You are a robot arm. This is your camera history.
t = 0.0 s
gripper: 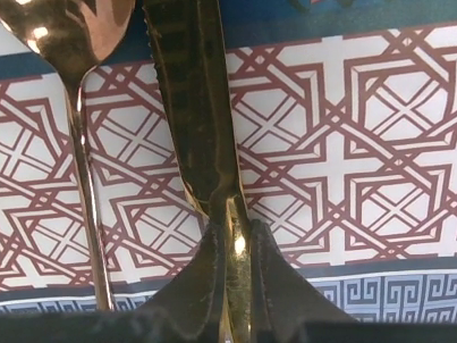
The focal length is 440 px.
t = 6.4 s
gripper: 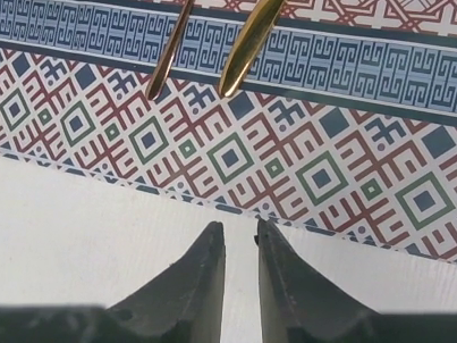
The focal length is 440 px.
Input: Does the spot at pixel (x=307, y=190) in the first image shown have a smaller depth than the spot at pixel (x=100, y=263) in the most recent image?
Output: Yes.
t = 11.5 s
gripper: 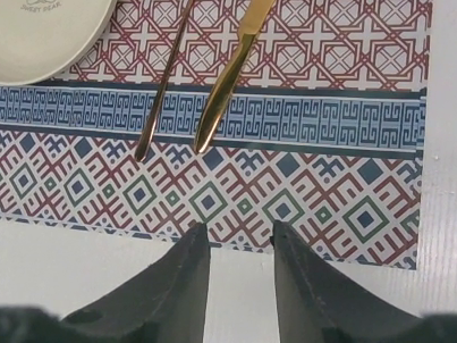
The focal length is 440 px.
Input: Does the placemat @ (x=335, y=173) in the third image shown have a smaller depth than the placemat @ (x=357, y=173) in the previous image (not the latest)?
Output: No.
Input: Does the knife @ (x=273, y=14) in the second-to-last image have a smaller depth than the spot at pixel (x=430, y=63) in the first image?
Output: No.
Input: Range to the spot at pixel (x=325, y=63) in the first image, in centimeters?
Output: 11.6 cm.
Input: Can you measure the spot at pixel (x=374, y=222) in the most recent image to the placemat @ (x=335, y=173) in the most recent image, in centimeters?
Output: 4.7 cm.
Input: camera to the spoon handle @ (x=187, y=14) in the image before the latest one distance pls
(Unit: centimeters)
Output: 30.7 cm.
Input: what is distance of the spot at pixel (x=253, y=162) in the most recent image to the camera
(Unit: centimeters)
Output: 35.3 cm.
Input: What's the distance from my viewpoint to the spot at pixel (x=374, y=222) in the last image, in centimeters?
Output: 32.0 cm.
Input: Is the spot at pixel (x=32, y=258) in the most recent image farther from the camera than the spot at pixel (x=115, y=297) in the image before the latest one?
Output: Yes.
